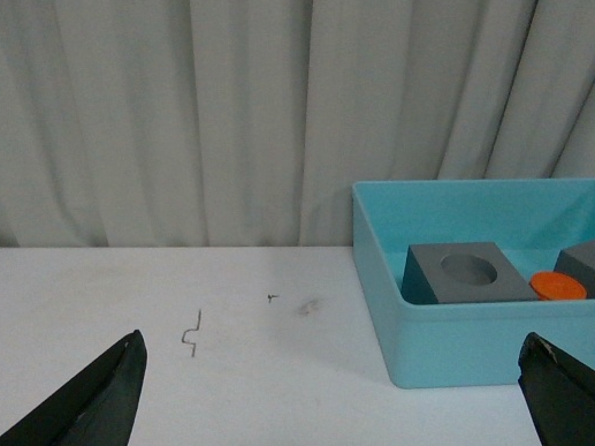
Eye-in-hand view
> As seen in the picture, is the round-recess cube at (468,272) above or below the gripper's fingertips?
In the picture, the round-recess cube at (468,272) is above the gripper's fingertips.
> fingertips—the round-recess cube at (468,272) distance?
It's 377 mm.
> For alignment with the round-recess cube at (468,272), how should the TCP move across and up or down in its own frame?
Go 171 mm to the right and 176 mm down.
